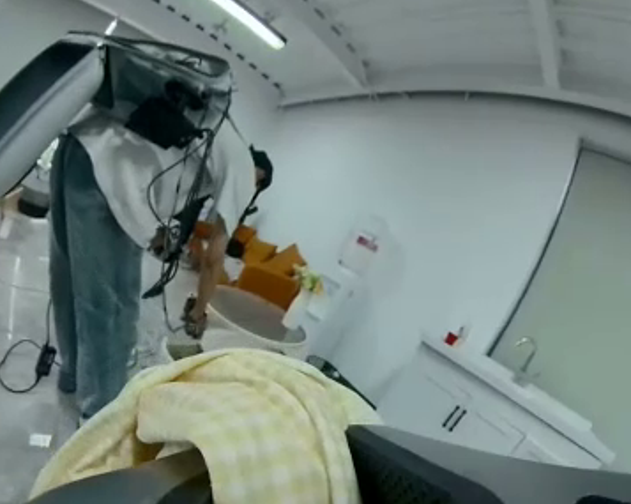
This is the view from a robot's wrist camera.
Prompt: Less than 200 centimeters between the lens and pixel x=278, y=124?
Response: Nope

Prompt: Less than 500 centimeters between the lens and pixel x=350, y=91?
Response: Yep

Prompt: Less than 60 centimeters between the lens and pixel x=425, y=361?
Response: Nope

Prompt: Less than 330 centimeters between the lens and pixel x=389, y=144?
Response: Yep

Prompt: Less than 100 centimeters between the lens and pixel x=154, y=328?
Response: Nope

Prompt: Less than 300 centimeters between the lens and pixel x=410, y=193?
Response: Yep

